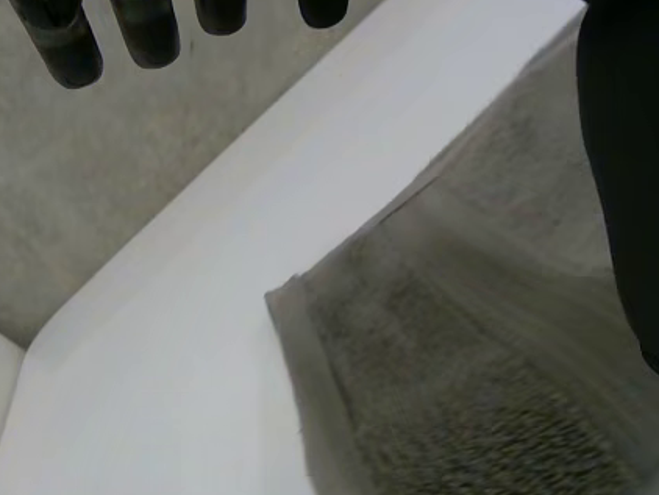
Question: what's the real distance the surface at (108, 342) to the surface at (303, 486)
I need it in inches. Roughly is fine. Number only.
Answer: 12

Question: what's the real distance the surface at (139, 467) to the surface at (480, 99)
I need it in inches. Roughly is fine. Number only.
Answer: 11

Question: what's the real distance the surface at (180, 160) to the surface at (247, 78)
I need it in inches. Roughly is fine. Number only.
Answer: 4

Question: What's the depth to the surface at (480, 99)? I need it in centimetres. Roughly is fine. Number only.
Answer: 36

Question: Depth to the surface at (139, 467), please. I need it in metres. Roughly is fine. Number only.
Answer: 0.33

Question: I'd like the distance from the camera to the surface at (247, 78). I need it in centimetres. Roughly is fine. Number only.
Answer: 65

